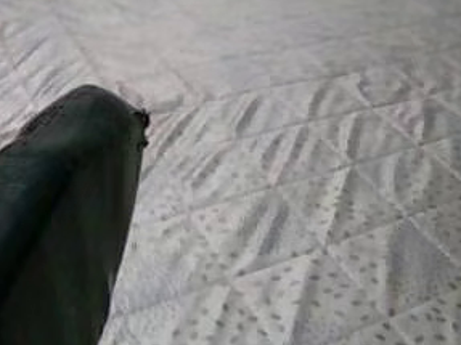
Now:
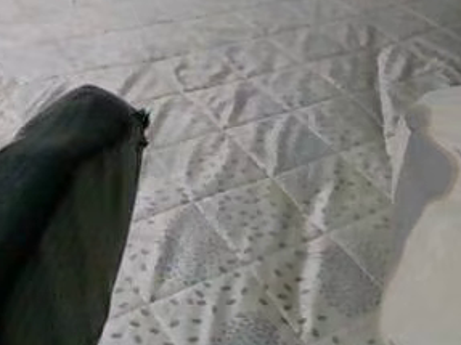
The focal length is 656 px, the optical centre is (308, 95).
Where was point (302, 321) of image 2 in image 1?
out of view
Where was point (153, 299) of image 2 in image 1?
[392, 313]
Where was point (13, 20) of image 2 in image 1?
[195, 37]
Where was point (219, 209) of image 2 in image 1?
[435, 225]
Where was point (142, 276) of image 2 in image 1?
[375, 290]
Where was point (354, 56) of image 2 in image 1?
out of view
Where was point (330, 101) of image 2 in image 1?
out of view
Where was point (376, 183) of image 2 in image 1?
out of view
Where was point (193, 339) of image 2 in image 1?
out of view
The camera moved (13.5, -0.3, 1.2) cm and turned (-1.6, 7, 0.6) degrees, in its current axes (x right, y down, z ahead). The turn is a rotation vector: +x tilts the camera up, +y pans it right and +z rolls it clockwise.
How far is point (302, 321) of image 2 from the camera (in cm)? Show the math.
In image 1: out of view, so can't triangulate
Depth by eye ~ 55.5 cm
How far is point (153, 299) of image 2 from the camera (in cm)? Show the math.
In image 1: (392, 313)
Lens distortion: small
Corrected for the turn = (392, 313) rotated by (1.6, -7, -0.6) degrees = (313, 291)
Shift in x = 313 - 153 = 160 px
Pixels from centre = 313 - 308 = 5 px
Depth = (focal length * move right - pixels from centre * move ahead) / shift = (656 * 13.5 - 5 * 1.2) / 160 = (8856 - 6) / 160 = 8850 / 160 = 55.3 cm
